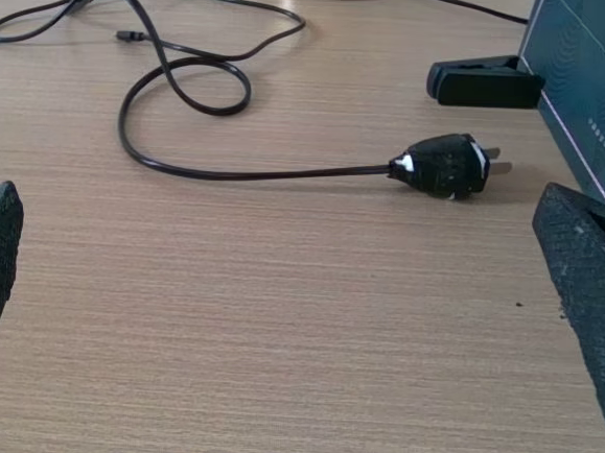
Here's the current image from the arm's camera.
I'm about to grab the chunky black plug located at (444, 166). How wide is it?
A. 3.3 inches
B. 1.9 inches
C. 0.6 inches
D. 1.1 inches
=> D.
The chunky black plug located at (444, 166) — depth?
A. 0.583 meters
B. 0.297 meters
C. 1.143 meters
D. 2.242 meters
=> B.
